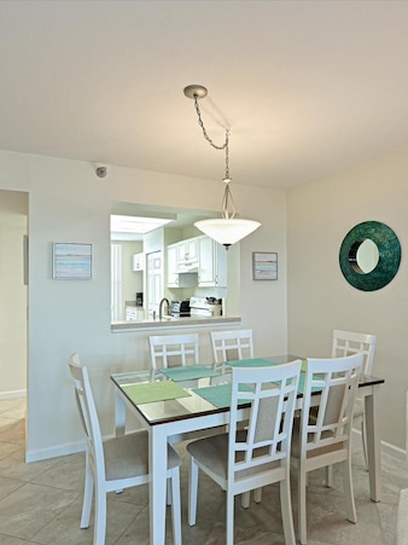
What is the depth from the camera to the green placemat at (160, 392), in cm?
211.9
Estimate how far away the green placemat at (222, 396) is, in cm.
207.7
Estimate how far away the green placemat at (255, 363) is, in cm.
284.4
